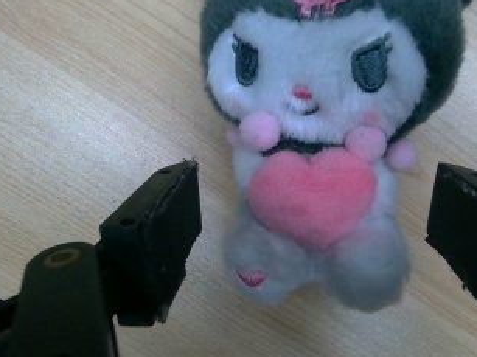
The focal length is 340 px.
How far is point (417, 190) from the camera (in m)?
0.131
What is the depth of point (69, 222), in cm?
13.1
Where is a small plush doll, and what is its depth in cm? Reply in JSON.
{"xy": [331, 58], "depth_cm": 7.8}
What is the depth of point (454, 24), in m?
0.081
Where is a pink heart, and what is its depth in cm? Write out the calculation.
Pixel: (311, 194)
Edge pixels: (262, 166), (362, 216)
Apparent size = sqrt((362 - 262)^2 + (216 - 166)^2) = 112 px
Real size: about 2.7 cm
Distance = focal length * real size / apparent size = 340 * 2.7 / 112 = 8.2 cm
